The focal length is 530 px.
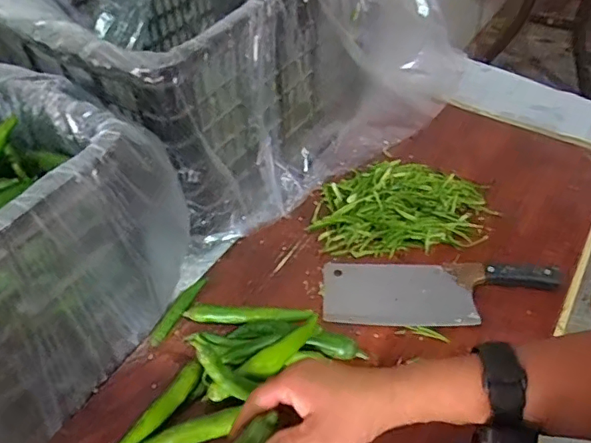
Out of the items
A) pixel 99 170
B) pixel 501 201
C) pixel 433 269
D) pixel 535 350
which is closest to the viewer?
pixel 535 350

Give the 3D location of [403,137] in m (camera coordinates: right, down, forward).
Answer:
(0.178, -0.140, 0.873)

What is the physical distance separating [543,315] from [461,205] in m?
0.189

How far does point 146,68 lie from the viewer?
1.619 ft

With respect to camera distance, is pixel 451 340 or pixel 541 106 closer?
pixel 451 340

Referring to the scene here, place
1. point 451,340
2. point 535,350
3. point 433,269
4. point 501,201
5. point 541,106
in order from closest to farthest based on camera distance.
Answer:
point 535,350 < point 451,340 < point 433,269 < point 501,201 < point 541,106

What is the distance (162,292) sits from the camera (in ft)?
2.010

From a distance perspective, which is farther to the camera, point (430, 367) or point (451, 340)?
point (451, 340)

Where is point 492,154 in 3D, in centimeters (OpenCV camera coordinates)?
(33.8, -11.5, 90.3)

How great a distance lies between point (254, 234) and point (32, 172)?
11.20 inches

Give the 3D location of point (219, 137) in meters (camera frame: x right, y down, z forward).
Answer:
(-0.091, -0.101, 0.633)

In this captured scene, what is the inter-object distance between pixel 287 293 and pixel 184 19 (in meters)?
0.557

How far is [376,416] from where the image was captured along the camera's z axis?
37.7 cm

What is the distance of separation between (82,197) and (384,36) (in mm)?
517

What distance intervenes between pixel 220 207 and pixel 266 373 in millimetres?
220

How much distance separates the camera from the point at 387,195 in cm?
72.3

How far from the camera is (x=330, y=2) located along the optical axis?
0.662 m

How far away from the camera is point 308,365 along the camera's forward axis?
419 mm

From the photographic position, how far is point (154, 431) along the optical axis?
0.520m

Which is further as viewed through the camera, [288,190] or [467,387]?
[288,190]

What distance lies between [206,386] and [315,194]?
330 millimetres

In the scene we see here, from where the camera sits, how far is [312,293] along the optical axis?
0.651 metres

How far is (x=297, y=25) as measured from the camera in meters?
0.671
